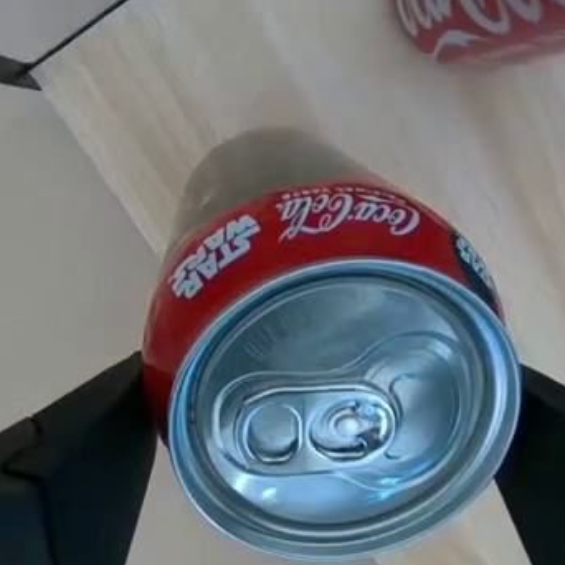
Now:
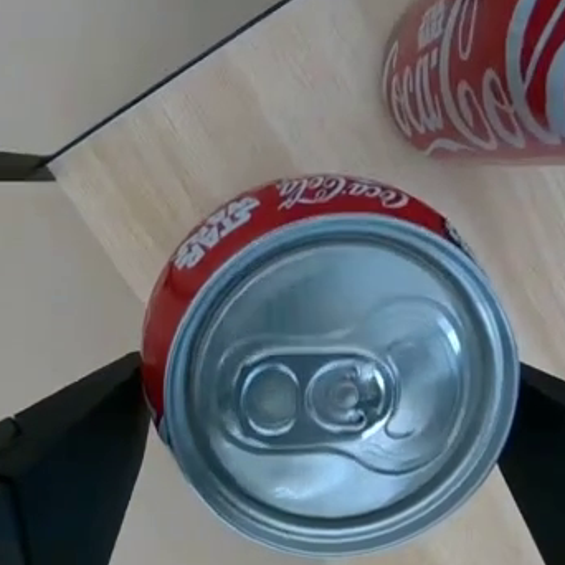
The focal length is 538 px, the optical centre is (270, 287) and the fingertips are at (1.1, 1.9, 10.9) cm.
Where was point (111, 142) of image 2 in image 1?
[99, 49]
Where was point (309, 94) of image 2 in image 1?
out of view
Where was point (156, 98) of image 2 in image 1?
out of view
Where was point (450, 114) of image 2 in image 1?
out of view
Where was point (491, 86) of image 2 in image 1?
out of view
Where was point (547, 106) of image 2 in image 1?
out of view
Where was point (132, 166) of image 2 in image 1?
[124, 77]
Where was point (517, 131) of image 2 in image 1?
out of view
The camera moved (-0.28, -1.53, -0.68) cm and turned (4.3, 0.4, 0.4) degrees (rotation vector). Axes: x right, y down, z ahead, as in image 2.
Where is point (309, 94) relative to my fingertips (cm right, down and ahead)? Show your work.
Same point in image 1: out of view, so can't triangulate
Estimated depth ≈ 19.5 cm
Right of the camera = (x - centre x) * depth / focal length = (309 - 270) * 19.5 / 538 = 1.4 cm
Down from the camera = (y - centre y) * depth / focal length = (94 - 287) * 19.5 / 538 = -7.0 cm
From the fingertips = (right, down, depth) - fingertips = (1.4, -7.0, 19.5) - (1.1, 1.9, 10.9) = (0.3, -8.9, 8.6) cm
Is that point where the fingertips would close? no
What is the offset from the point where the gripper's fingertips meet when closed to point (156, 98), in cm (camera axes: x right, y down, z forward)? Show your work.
Same point in image 1: out of view, so can't triangulate
Estimated depth ≈ 19.6 cm
Right of the camera = (x - centre x) * depth / focal length = (156 - 270) * 19.6 / 538 = -4.2 cm
Down from the camera = (y - centre y) * depth / focal length = (98 - 287) * 19.6 / 538 = -6.9 cm
From the fingertips = (right, down, depth) - fingertips = (-4.2, -6.9, 19.6) - (1.1, 1.9, 10.9) = (-5.3, -8.8, 8.7) cm
Is that point where the fingertips would close? no
